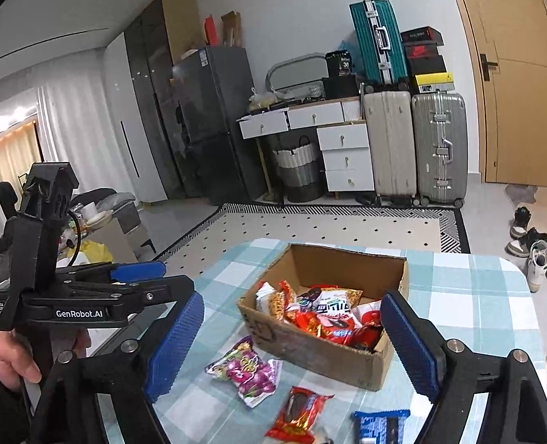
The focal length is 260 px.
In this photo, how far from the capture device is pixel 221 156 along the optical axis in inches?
82.15

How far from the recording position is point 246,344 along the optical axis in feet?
1.078

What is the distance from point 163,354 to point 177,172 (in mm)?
2738

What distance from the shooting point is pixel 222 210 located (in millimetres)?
2235

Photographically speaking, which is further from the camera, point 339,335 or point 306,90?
point 306,90

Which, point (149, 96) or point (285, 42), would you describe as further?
point (149, 96)

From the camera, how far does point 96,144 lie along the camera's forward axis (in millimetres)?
2592

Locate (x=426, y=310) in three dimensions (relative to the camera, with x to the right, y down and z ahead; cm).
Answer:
(23.8, 13.9, 33.0)

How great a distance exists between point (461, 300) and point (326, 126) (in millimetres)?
1480

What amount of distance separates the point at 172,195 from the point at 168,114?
975 mm

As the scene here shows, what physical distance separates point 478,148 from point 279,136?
1671 millimetres

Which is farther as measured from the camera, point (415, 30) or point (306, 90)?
point (306, 90)

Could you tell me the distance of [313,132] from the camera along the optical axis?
72.36 inches

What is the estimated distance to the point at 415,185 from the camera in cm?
144.7

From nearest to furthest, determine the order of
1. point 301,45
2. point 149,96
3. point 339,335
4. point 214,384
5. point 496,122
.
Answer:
1. point 339,335
2. point 214,384
3. point 496,122
4. point 301,45
5. point 149,96

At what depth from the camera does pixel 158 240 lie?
81.09 inches

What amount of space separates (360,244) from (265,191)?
1.175 meters

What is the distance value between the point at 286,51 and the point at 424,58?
44.77 inches

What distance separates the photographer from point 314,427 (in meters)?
0.222

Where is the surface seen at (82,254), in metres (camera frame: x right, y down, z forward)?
(-0.593, 0.094, 0.617)

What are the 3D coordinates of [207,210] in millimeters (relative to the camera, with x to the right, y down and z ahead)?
(-626, -109, 2372)

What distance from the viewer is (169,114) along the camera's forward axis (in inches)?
87.03

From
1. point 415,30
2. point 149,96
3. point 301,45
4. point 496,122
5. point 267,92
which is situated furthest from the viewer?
point 149,96
